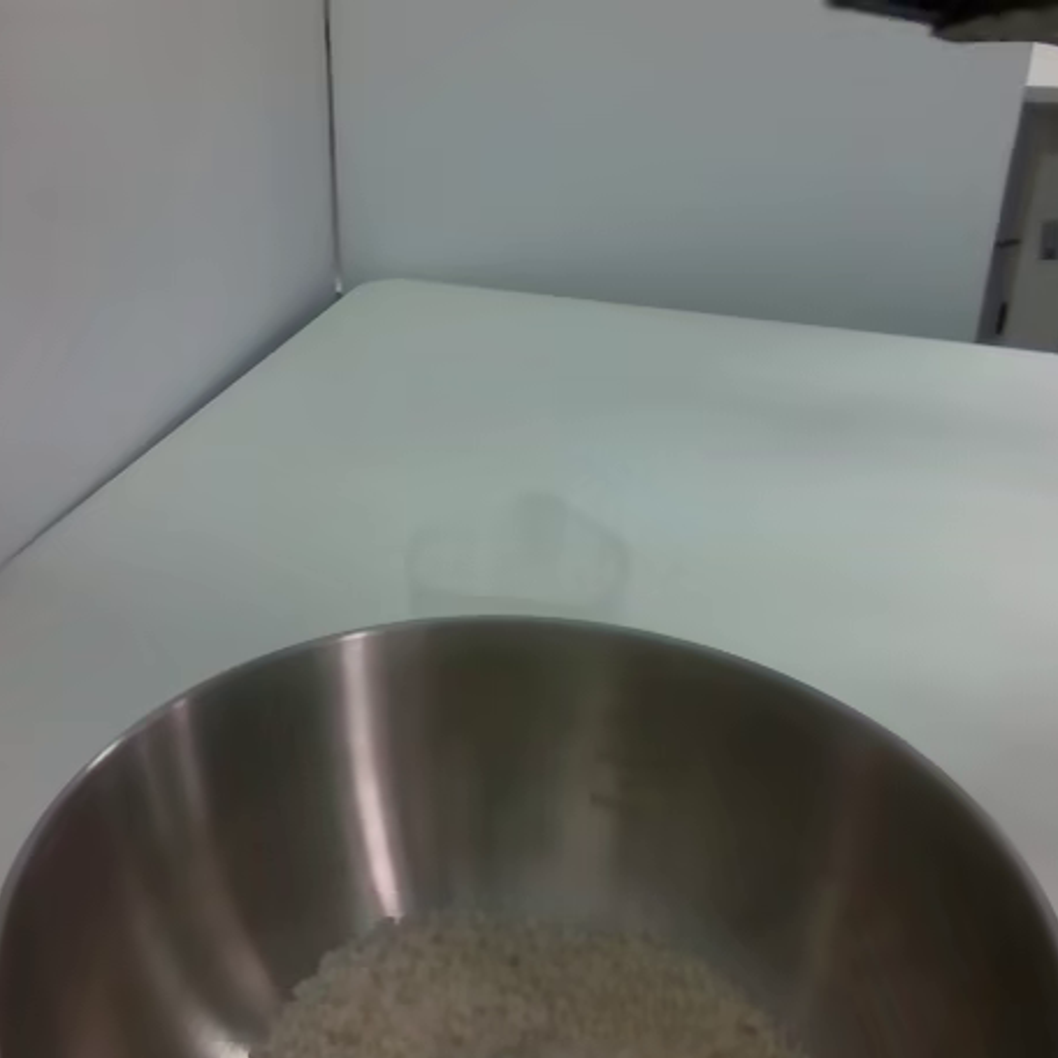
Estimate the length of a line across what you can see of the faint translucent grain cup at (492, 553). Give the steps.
Physical span ≈ 9.2 cm
Opposite edges: (409, 552), (627, 555)
Span in pixels = √((627 - 409)² + (555 - 552)²) = 218 px
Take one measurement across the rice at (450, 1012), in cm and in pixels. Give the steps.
Physical span ≈ 12.8 cm
Opposite edges: (279, 1012), (764, 1012)
Span in pixels = 764 - 279 = 485 px
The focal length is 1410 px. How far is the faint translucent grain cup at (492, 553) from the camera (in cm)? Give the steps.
Depth = focal length · physical span / span in pixels = 1410 · 9.2 / 218 = 59.5 cm
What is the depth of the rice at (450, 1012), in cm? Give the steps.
Depth = focal length · physical span / span in pixels = 1410 · 12.8 / 485 = 37.2 cm
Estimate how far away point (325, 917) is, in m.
0.400
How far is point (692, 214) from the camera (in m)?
0.832
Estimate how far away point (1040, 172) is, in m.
1.552
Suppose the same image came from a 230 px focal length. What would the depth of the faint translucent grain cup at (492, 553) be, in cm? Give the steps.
Depth = focal length · physical span / span in pixels = 230 · 9.2 / 218 = 9.7 cm
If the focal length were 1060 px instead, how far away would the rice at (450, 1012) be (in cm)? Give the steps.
Depth = focal length · physical span / span in pixels = 1060 · 12.8 / 485 = 28.0 cm
